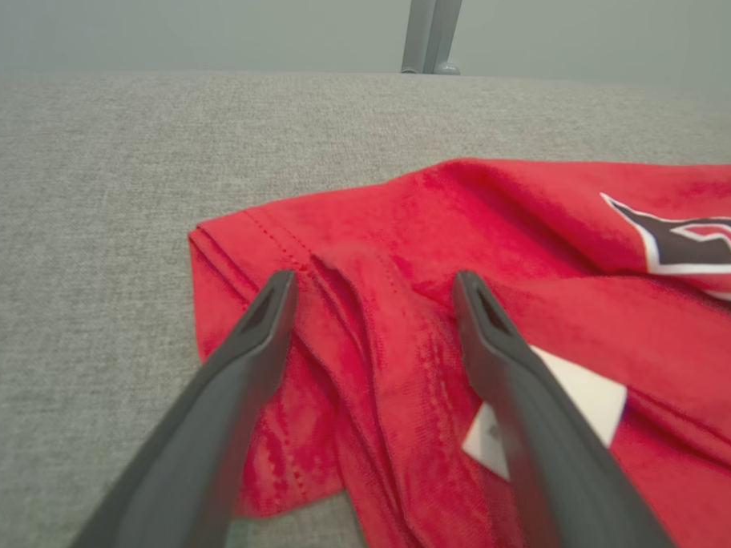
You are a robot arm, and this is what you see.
From where the picture was taken, pixel (100, 114) is about 158 mm away.
The depth of pixel (450, 18) is 483 mm.
When pixel (30, 111) and pixel (362, 367) are compared by camera distance, the farther is pixel (30, 111).
A string stretched from pixel (30, 111) to pixel (362, 367) would measure 179 mm.
The photo places pixel (106, 106) at a depth of 162 mm.
From where the picture was taken, pixel (311, 139) is about 158 mm away.
Seen from the camera, pixel (299, 114) lies at a depth of 171 mm.
